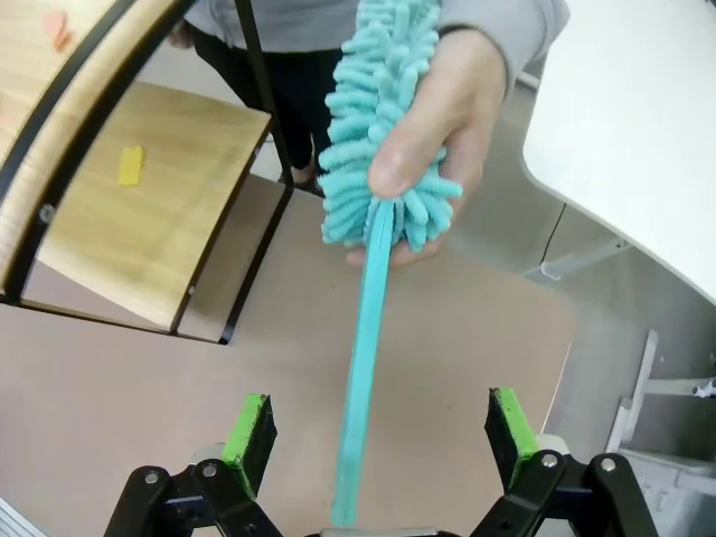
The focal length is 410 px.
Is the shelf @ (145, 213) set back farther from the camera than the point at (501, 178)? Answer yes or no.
No
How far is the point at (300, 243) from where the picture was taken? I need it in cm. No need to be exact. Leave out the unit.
47
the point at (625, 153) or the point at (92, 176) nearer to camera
point at (92, 176)
